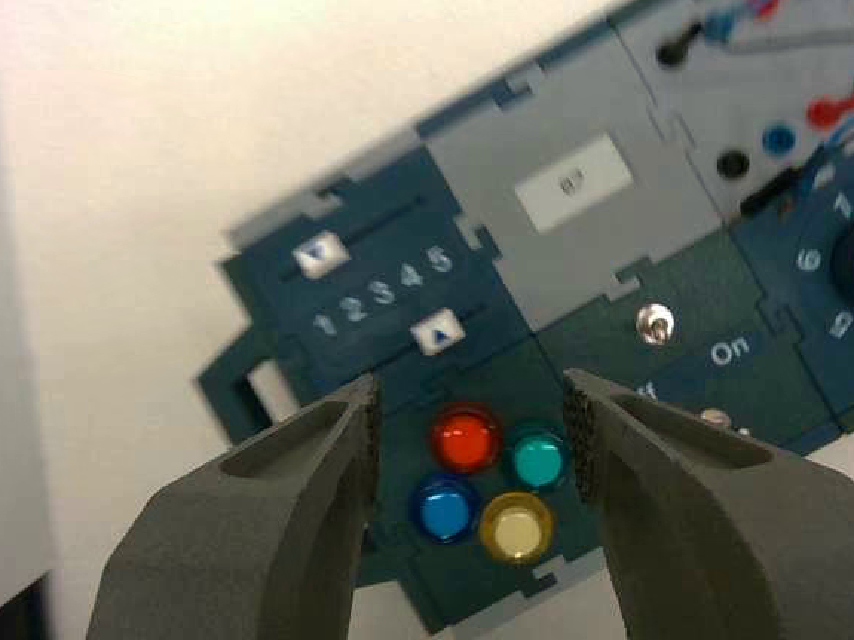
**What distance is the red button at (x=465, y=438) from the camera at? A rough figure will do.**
28 centimetres

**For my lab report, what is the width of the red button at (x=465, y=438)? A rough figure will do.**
3 centimetres

